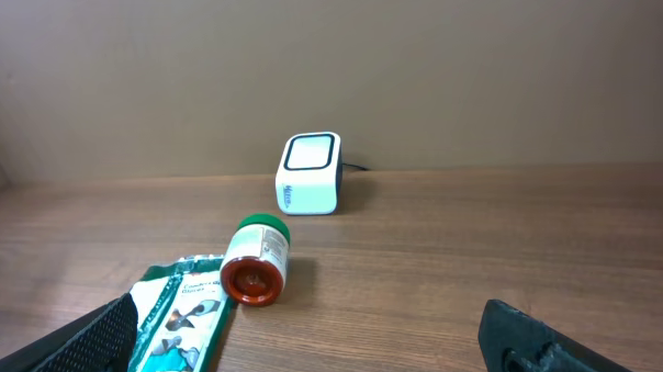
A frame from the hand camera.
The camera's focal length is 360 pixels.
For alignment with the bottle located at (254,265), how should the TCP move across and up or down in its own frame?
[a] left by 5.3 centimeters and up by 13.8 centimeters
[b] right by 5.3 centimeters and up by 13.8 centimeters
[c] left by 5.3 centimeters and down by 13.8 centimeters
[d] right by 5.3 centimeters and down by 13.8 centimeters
c
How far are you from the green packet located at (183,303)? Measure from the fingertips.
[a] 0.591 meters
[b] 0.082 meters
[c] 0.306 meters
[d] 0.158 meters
c
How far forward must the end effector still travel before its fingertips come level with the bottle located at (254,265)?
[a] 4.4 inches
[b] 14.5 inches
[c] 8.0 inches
c
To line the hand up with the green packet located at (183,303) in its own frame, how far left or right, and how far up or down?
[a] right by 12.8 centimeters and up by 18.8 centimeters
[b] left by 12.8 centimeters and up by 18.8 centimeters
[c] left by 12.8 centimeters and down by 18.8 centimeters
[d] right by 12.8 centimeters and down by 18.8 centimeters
c
